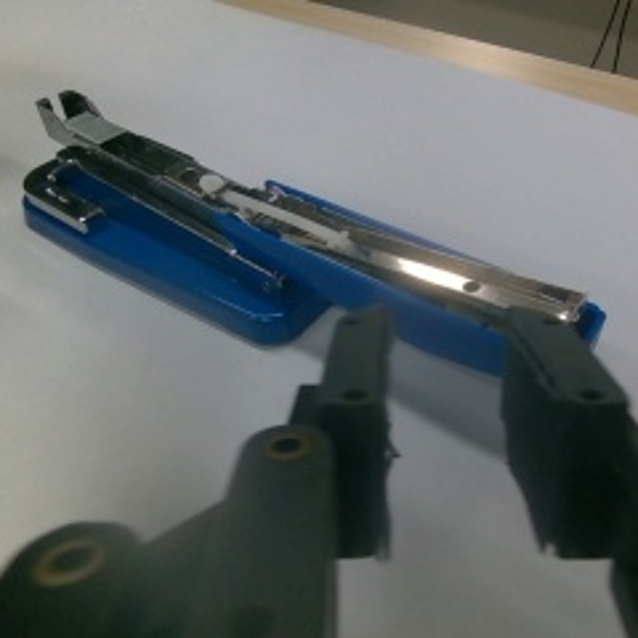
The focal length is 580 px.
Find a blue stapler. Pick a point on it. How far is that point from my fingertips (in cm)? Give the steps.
Where the fingertips would meet: pixel (440, 351), depth: about 11.2 cm
Blue stapler: pixel (256, 256), depth: about 17.4 cm
Forward = object depth - fingertip depth = 17.4 - 11.2 = 6.2 cm
Right of the fingertips: about -5.1 cm
Down from the fingertips: about -2.5 cm
Straight-line distance = sqrt(forward^2 + right^2 + down^2) = sqrt(6.2^2 + (-5.1)^2 + (-2.5)^2) = 8.4 cm
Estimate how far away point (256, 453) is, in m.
0.070
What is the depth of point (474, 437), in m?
0.156
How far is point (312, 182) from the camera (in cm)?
24.7
